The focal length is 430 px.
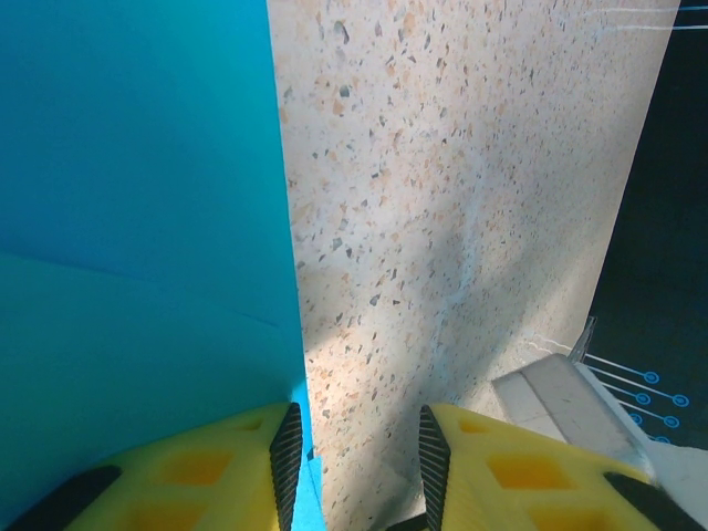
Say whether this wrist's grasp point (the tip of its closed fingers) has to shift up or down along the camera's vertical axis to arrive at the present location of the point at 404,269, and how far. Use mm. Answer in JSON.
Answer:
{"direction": "up", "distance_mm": 33}

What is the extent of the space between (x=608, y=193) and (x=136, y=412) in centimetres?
44.1

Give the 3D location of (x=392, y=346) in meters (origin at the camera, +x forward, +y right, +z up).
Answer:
(0.133, 0.012, -0.025)

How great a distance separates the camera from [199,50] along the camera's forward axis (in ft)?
0.19

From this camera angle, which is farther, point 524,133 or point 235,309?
point 524,133

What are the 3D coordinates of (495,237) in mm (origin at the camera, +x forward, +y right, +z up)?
(180, 59, 12)

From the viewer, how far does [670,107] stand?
1.643ft

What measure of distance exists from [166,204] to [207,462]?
0.04 m

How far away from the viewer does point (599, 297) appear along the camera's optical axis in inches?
23.79

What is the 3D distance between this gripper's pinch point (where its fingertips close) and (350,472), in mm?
53

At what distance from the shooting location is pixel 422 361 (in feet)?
0.51

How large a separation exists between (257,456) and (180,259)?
0.106 ft

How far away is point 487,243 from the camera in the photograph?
0.574ft

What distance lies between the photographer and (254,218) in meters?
0.07

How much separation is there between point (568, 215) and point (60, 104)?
11.53 inches

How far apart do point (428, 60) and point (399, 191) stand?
33 mm

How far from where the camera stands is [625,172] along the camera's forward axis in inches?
17.66

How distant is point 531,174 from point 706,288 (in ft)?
1.60

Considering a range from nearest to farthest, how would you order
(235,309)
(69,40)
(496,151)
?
1. (69,40)
2. (235,309)
3. (496,151)

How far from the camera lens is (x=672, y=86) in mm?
496

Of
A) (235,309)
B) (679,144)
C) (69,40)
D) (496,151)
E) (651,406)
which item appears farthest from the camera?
(651,406)

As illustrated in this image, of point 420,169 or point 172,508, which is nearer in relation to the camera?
point 172,508

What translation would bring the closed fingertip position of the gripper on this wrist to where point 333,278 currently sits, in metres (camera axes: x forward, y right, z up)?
(0.007, -0.006, 0.031)

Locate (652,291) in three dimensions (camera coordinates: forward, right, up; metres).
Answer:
(0.562, 0.393, -0.035)

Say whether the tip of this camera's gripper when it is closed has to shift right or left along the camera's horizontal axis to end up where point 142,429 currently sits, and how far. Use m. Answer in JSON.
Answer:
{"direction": "left", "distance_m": 0.035}

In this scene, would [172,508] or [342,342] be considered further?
[342,342]

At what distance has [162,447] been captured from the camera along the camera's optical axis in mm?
68
